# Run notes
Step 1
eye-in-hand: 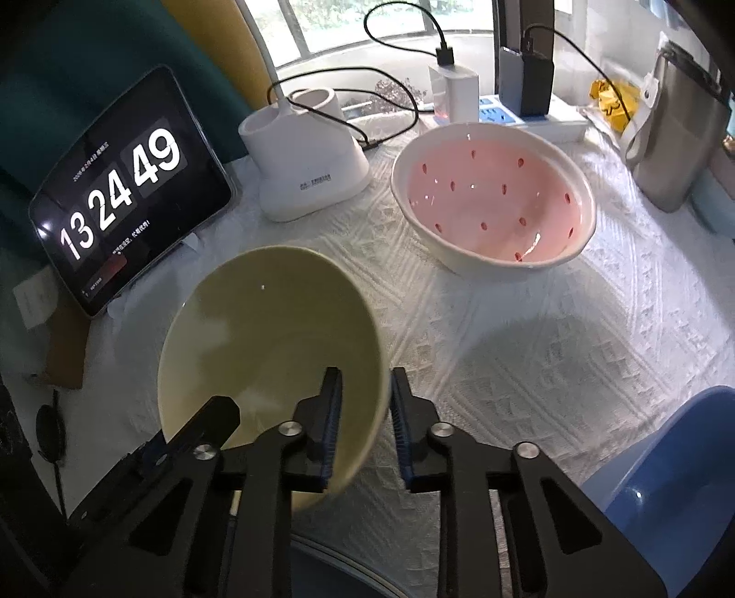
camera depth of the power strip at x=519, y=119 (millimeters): 194
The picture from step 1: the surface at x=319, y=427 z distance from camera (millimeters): 80
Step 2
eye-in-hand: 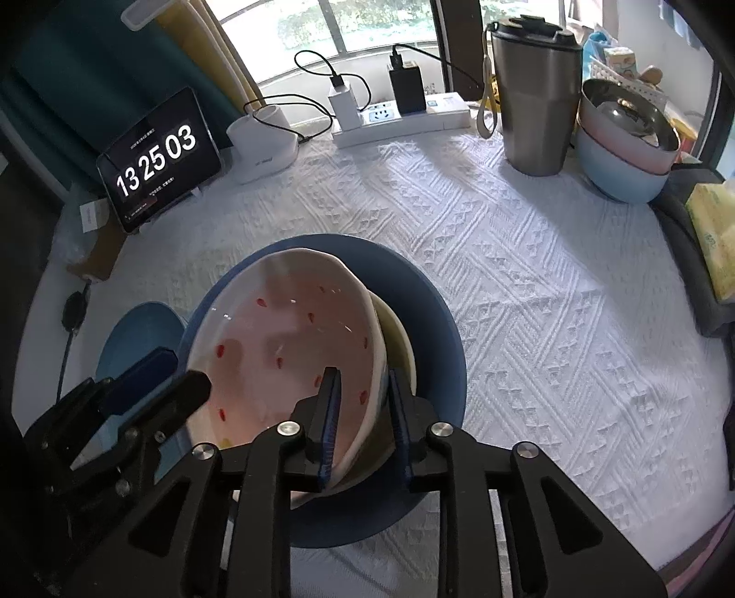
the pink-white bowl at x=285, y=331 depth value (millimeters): 156
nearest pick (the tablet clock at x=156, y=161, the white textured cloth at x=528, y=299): white textured cloth
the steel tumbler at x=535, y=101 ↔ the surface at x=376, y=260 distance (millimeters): 212
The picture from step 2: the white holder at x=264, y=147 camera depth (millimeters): 350
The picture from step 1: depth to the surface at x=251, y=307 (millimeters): 150
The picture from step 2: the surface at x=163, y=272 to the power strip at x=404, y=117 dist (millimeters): 383
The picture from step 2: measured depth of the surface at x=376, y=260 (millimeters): 144
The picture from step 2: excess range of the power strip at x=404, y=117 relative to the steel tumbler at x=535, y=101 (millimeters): 134
